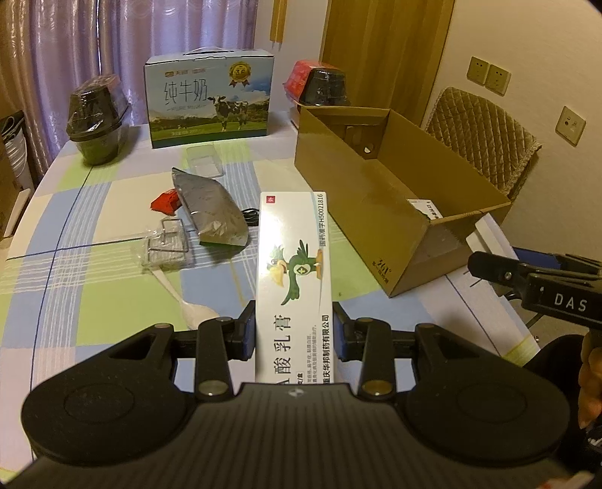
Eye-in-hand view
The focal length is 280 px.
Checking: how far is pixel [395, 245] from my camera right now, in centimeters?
31.7 cm
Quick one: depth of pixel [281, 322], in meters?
0.130 m
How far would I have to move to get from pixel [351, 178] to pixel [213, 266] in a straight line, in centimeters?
21.9 cm
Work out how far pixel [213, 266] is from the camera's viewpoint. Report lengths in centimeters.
35.6 cm
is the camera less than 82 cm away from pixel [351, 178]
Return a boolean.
true
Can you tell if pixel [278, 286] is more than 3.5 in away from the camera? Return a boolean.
true
